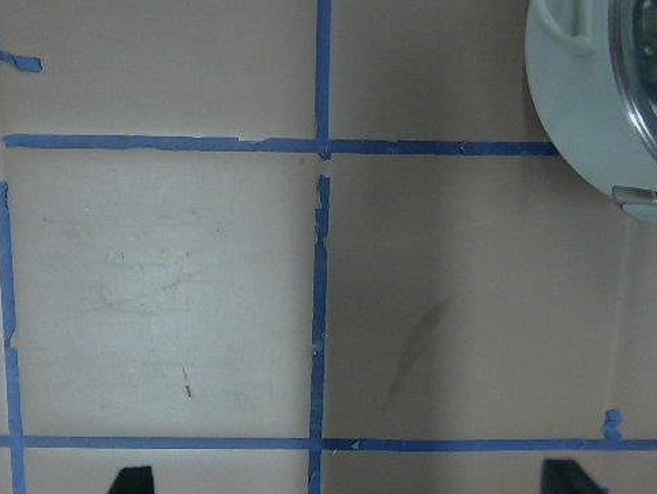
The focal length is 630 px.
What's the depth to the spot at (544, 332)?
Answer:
Around 505 mm.
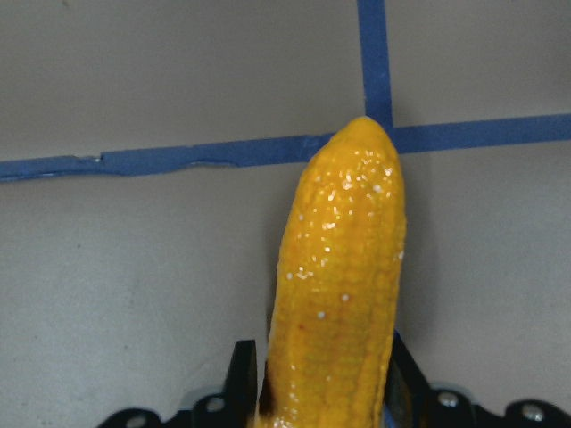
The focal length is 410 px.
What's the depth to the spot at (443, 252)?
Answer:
Around 158 mm.
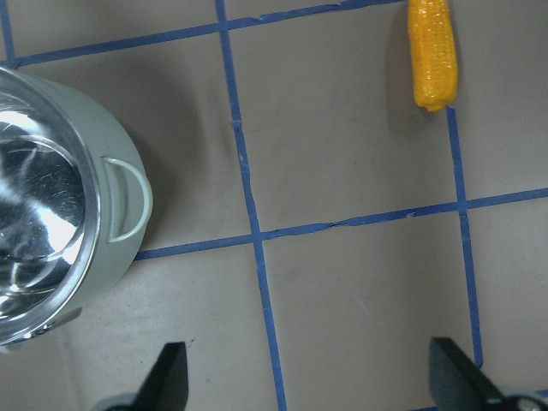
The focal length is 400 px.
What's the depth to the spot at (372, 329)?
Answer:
Around 461 mm.
